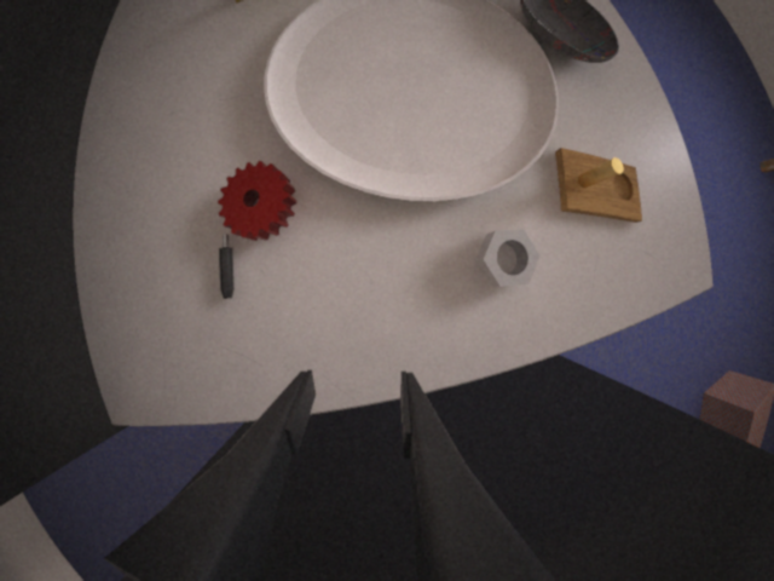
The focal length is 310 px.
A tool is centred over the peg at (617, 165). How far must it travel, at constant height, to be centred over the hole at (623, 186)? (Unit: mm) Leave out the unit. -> 51
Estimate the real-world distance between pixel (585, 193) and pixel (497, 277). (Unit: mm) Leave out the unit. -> 114
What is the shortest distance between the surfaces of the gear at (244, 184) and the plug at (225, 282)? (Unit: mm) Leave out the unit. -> 6
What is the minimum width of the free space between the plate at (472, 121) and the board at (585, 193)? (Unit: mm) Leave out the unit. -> 14
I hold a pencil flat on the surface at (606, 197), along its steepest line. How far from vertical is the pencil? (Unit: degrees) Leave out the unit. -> 90
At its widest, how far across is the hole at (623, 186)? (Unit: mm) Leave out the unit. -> 27
